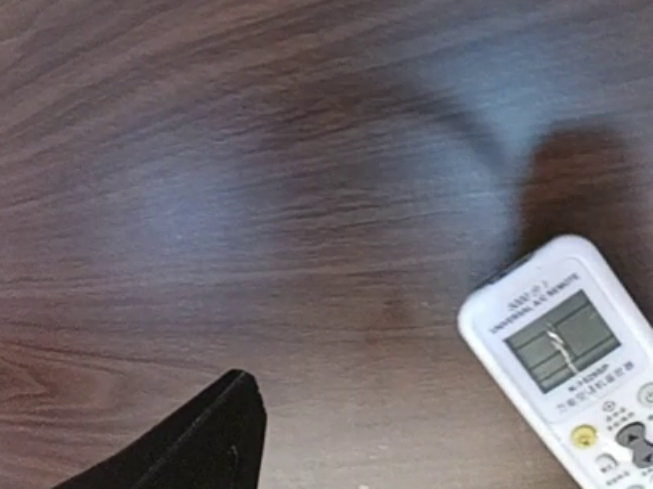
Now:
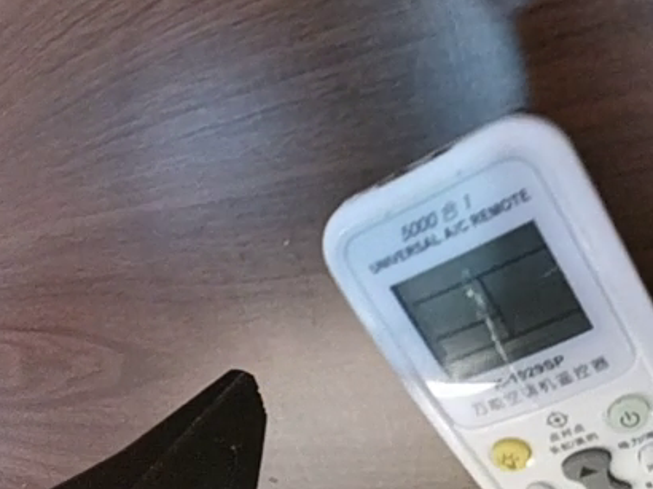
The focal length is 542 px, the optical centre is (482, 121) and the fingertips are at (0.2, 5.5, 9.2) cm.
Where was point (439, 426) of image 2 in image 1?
[537, 424]
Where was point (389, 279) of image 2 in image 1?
[502, 335]
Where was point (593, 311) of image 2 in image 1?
[620, 334]
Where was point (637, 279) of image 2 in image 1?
[644, 318]
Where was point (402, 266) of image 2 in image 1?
[510, 326]
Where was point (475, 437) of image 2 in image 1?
[560, 428]
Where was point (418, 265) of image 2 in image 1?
[519, 324]
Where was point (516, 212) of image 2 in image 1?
[572, 286]
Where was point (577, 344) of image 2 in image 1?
[614, 356]
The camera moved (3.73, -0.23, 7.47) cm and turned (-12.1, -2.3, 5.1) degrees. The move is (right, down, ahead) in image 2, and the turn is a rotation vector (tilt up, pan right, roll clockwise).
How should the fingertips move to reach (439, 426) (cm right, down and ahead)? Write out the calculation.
In image 1: (537, 424)
Lens distortion: too large to triangulate
Depth by eye ≈ 9.5 cm
Right of the camera ≈ -0.8 cm
Down from the camera ≈ 6.0 cm
Offset = (right, down, depth) − fingertips = (-0.8, 6.0, 9.5) − (0.2, 5.5, 9.2) = (-1.0, 0.5, 0.3) cm
Between the fingers? yes
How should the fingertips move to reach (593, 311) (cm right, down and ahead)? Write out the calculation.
In image 1: (620, 334)
Lens distortion: too large to triangulate
Depth by eye ≈ 8.7 cm
Right of the camera ≈ 1.9 cm
Down from the camera ≈ 3.2 cm
Offset = (right, down, depth) − fingertips = (1.9, 3.2, 8.7) − (0.2, 5.5, 9.2) = (1.7, -2.3, -0.5) cm
Between the fingers? no
